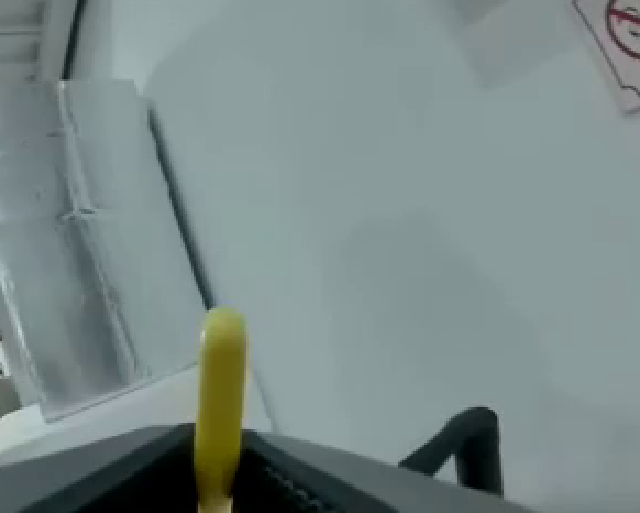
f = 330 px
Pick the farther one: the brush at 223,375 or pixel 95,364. pixel 95,364
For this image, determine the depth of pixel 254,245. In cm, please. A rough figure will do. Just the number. 55
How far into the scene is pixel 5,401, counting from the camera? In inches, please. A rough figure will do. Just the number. 33
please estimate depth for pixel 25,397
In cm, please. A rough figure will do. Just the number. 61
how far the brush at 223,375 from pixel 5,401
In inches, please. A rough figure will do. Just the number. 59
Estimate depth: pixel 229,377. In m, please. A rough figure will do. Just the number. 0.09
